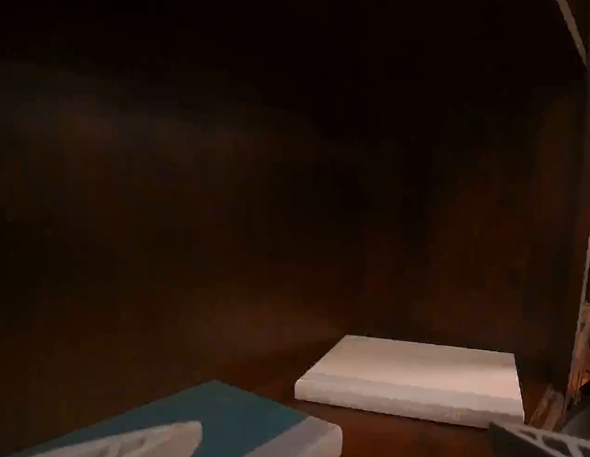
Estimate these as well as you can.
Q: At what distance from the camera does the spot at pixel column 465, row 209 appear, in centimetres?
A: about 60.2 centimetres
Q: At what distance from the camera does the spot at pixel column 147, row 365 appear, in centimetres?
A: about 40.0 centimetres
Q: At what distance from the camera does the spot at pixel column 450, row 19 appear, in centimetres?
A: about 40.6 centimetres
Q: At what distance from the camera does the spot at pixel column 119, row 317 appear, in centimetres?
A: about 37.9 centimetres
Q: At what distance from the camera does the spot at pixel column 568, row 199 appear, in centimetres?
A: about 51.6 centimetres
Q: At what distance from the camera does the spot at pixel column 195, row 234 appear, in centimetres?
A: about 44.1 centimetres
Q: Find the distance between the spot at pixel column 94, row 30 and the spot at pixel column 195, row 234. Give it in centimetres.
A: about 18.8 centimetres
